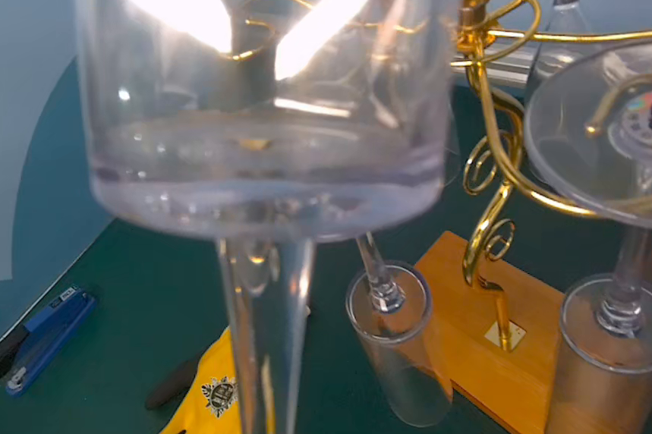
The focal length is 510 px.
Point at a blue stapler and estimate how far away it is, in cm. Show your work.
Pixel: (42, 337)
Opposite edges: (1, 381), (80, 287)
Size in the image = sqrt((80 - 1)**2 + (381 - 287)**2) = 123 px
Physical size ~ 15.7 cm
Distance = focal length * physical size / size in the image = 510 * 15.7 / 123 = 65.1 cm
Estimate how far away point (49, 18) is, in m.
0.717
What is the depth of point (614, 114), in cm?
15.5
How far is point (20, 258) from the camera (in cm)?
79.8
